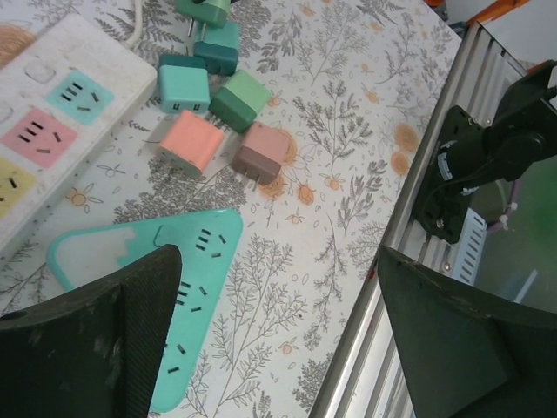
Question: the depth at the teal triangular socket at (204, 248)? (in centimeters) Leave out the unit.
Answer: 25.7

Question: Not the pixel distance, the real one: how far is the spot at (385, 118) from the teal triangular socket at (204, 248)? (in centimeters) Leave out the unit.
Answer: 28.8

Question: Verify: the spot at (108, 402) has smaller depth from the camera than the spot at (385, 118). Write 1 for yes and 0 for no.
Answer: 1

